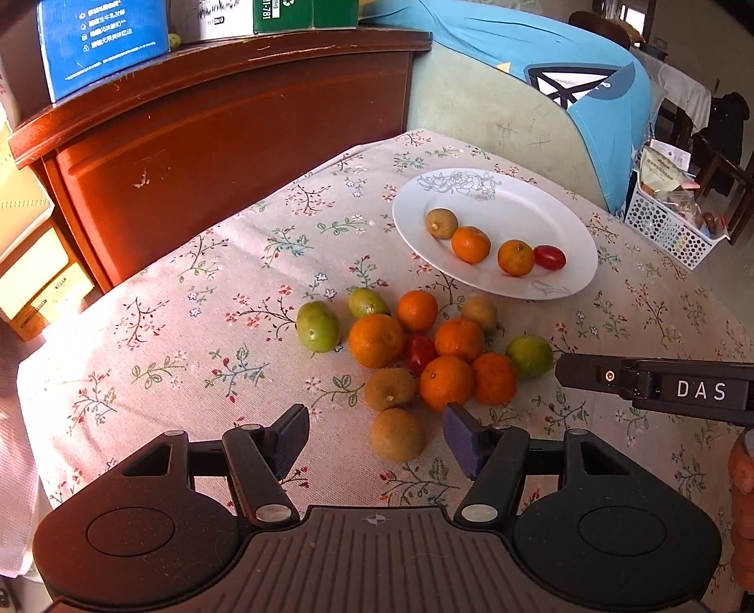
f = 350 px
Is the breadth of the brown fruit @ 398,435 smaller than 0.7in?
no

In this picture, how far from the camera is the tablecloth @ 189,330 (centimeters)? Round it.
23cm

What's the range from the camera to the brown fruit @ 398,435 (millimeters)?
169mm

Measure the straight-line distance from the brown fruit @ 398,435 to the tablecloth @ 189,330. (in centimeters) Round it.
17cm

